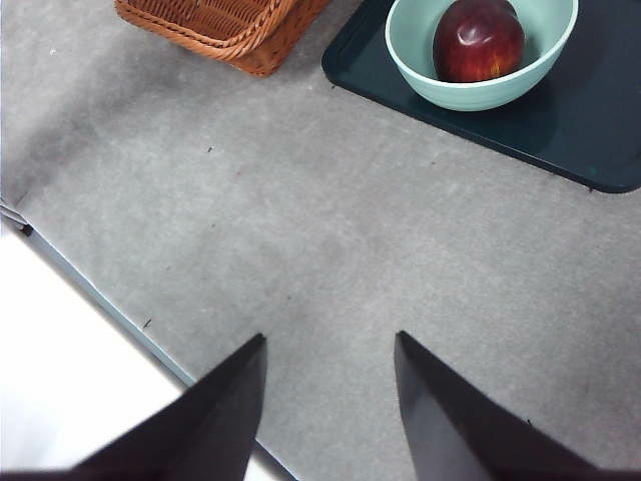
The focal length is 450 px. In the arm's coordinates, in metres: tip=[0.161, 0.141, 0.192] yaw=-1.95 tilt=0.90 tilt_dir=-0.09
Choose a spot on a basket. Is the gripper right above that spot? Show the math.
Basket: at (252, 35)
Going straight down, the gripper lands at: (426, 415)
Error right in the picture ≈ -0.096 m
Error up in the picture ≈ 0.271 m
Picture right, in the arm's axes = (cos(yaw), sin(yaw)) = (cos(-1.95), sin(-1.95)) = (-0.370, -0.929)
Picture up, in the arm's axes = (-sin(yaw), cos(yaw)) = (0.929, -0.370)
Move = error right * picture right + error up * picture up = -0.096 * (-0.370, -0.929) + 0.271 * (0.929, -0.370) = (0.287, -0.011) m
Target = tip + move = (0.161, 0.141) + (0.287, -0.011) = (0.448, 0.130) m
Length of the move = sqrt(0.287^2 + (-0.011)^2) = 0.287 m
Lined up (within 0.02 m)? 0.287 >= 0.02, so no
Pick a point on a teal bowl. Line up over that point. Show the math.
Teal bowl: at (548, 20)
Going straight down, the gripper lands at: (426, 415)
Error right in the picture ≈ 0.112 m
Error up in the picture ≈ 0.244 m
Picture right, in the arm's axes = (cos(yaw), sin(yaw)) = (cos(-1.95), sin(-1.95)) = (-0.370, -0.929)
Picture up, in the arm's axes = (-sin(yaw), cos(yaw)) = (0.929, -0.370)
Move = error right * picture right + error up * picture up = 0.112 * (-0.370, -0.929) + 0.244 * (0.929, -0.370) = (0.185, -0.194) m
Target = tip + move = (0.161, 0.141) + (0.185, -0.194) = (0.346, -0.053) m
Length of the move = sqrt(0.185^2 + (-0.194)^2) = 0.268 m
Lined up already (within 0.02 m)? 0.268 >= 0.02, so no
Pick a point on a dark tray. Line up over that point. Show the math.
Dark tray: at (575, 125)
Going straight down, the gripper lands at: (426, 415)
Error right in the picture ≈ 0.118 m
Error up in the picture ≈ 0.179 m
Picture right, in the arm's axes = (cos(yaw), sin(yaw)) = (cos(-1.95), sin(-1.95)) = (-0.370, -0.929)
Picture up, in the arm's axes = (-sin(yaw), cos(yaw)) = (0.929, -0.370)
Move = error right * picture right + error up * picture up = 0.118 * (-0.370, -0.929) + 0.179 * (0.929, -0.370) = (0.123, -0.176) m
Target = tip + move = (0.161, 0.141) + (0.123, -0.176) = (0.284, -0.035) m
Length of the move = sqrt(0.123^2 + (-0.176)^2) = 0.215 m
Lined up already (within 0.02 m)? 0.215 >= 0.02, so no
